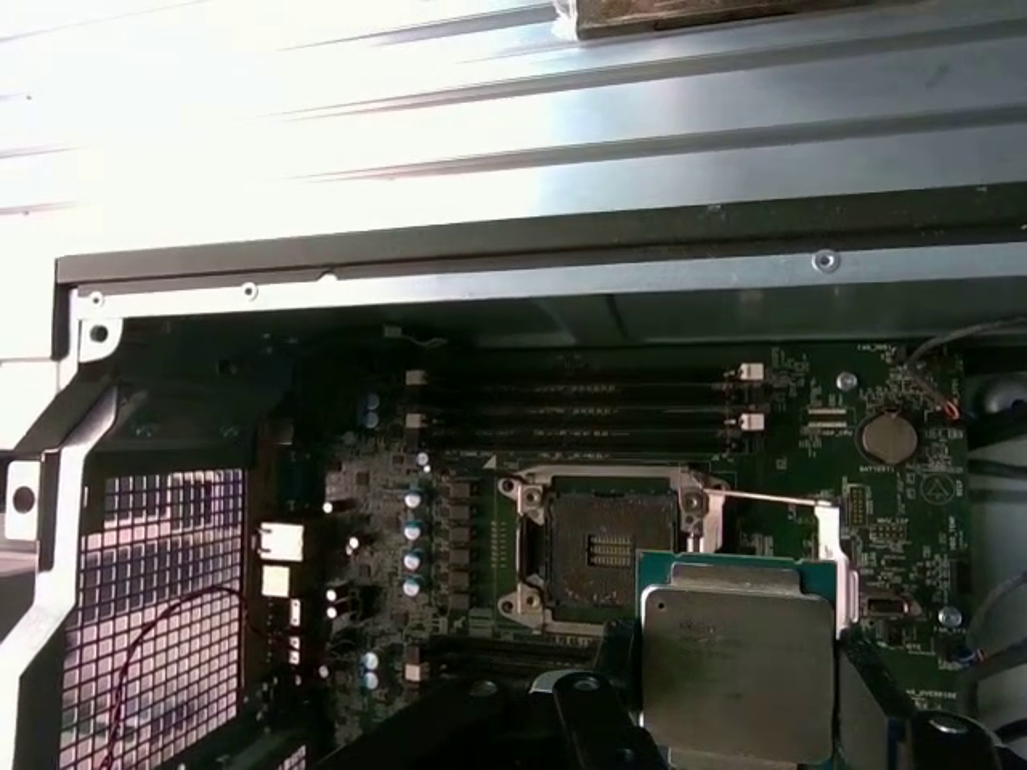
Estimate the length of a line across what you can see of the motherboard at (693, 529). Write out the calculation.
Real size ≈ 27.4 cm
Endpoints: (345, 546), (967, 516)
Apparent size = √((967 − 345)² + (546 − 516)²) = 623 px
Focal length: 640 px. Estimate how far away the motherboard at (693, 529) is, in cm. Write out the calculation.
Distance from the camera = focal length × real size ÷ apparent size = 640 × 27.4 ÷ 623 = 28.1 cm
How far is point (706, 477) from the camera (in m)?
0.280
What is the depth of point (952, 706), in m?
0.264
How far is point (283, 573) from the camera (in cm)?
28.7
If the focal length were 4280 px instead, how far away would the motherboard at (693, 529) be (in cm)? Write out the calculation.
Distance from the camera = focal length × real size ÷ apparent size = 4280 × 27.4 ÷ 623 = 188.2 cm
